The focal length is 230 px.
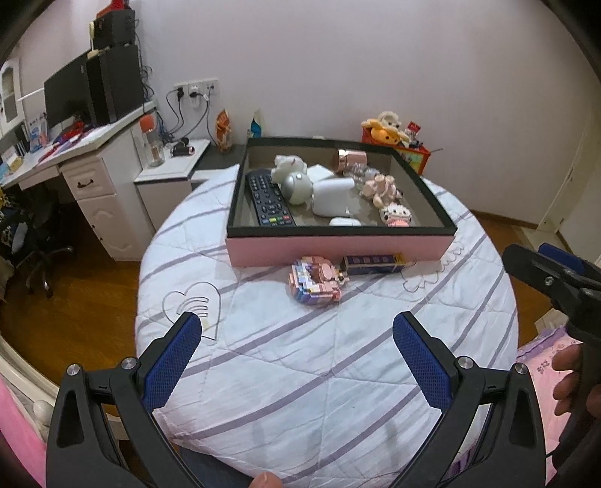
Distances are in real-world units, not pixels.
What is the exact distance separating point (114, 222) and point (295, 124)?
41.37 inches

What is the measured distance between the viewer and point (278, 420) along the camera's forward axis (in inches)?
6.01

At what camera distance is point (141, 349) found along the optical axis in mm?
186

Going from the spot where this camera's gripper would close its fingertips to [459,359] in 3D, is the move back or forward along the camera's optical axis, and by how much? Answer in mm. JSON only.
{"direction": "back", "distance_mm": 67}

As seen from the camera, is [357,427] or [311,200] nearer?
[357,427]

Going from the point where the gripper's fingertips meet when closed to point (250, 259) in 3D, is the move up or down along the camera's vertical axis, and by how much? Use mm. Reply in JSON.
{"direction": "up", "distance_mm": 21}

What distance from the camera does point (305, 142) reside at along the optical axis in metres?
0.386

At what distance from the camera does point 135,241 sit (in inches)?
38.45

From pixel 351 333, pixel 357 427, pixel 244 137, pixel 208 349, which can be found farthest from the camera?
pixel 244 137

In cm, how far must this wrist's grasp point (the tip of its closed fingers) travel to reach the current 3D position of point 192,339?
6.0

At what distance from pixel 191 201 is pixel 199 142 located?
99.2 cm

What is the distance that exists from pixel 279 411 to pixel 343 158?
14.67 inches

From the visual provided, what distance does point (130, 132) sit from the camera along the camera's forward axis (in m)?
0.767

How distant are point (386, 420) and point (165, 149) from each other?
4.552ft

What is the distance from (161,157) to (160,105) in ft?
1.140

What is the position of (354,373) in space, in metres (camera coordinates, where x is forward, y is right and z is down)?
(0.185, 0.055, 0.116)

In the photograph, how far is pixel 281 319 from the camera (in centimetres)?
21.9

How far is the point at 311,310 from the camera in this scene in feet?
0.749

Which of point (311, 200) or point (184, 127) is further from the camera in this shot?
point (184, 127)

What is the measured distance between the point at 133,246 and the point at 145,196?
0.279 metres

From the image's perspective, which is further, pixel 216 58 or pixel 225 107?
pixel 225 107

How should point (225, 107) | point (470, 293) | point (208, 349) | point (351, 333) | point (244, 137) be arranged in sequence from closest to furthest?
point (208, 349)
point (351, 333)
point (470, 293)
point (225, 107)
point (244, 137)

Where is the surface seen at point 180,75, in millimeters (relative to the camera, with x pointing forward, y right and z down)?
(840, -595, -887)

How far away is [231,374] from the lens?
177 mm

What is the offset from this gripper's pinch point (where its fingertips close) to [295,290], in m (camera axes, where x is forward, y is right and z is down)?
(0.098, 0.001, 0.009)

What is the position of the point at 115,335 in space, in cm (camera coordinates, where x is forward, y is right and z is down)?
(81.0, -87.1, 43.1)

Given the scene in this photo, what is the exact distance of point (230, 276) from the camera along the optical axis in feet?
0.811
